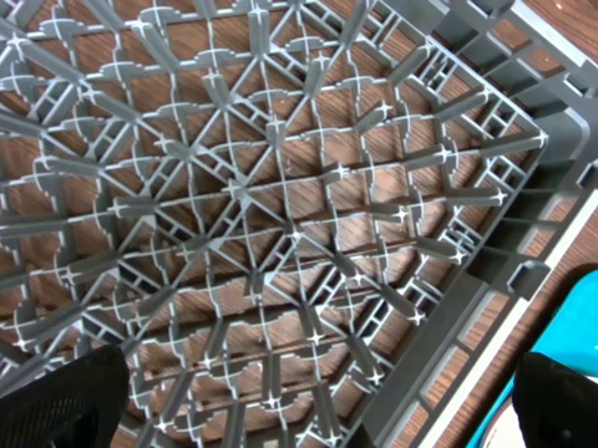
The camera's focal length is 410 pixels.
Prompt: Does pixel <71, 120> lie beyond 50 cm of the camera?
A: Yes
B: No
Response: B

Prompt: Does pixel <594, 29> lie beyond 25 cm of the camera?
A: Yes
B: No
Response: A

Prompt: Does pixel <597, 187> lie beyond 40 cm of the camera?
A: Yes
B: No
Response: B

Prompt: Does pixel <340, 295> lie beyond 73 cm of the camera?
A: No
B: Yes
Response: A

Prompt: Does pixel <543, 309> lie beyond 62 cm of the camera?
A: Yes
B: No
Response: B

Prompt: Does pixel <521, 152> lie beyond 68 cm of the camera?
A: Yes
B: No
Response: B

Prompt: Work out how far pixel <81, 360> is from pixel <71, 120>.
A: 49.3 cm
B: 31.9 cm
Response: B

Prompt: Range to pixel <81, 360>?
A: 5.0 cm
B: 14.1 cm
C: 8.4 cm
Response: C

